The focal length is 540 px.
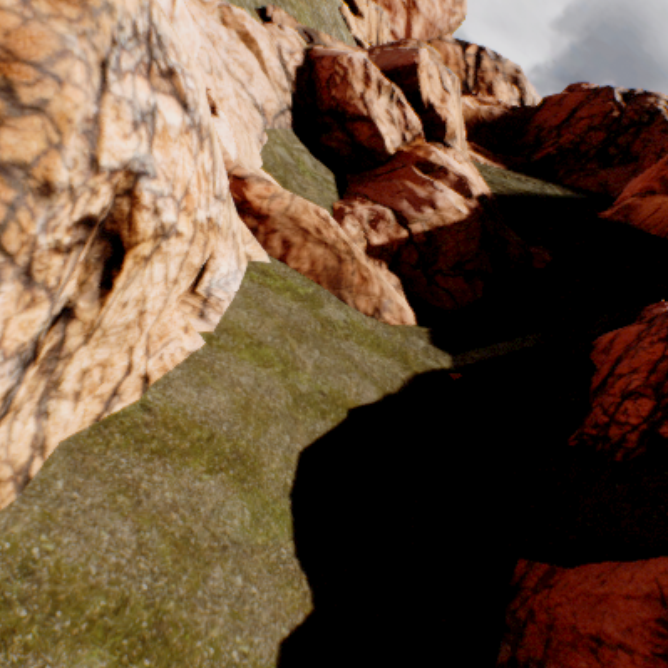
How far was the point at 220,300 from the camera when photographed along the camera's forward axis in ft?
41.4

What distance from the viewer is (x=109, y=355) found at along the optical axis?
850cm

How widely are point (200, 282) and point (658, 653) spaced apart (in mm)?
10500

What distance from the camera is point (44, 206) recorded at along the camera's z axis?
225 inches

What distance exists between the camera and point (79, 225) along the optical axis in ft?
20.6

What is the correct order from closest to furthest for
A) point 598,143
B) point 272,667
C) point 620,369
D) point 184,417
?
1. point 272,667
2. point 184,417
3. point 620,369
4. point 598,143

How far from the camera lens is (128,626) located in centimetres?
745

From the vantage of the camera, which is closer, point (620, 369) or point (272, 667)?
point (272, 667)

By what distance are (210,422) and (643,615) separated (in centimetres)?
778

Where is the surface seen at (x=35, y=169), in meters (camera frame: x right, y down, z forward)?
(-3.14, -1.76, 5.55)

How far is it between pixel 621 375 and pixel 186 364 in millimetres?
10004

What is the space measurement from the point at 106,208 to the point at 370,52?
26.0 m

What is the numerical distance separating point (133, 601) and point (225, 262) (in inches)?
286

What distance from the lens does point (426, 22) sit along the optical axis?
66.6 metres

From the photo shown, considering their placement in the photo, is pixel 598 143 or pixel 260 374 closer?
pixel 260 374

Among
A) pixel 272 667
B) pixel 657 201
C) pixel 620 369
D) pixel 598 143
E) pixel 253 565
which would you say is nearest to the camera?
pixel 272 667

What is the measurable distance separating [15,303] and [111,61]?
304 cm

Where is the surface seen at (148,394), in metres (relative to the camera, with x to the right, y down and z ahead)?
(-3.35, 1.01, 9.94)

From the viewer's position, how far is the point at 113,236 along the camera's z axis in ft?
23.5

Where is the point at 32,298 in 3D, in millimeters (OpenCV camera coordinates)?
(-3351, -430, 6034)

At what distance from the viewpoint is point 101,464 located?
866 centimetres

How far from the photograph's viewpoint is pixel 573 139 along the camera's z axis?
134ft

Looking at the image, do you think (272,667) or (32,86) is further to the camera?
(272,667)
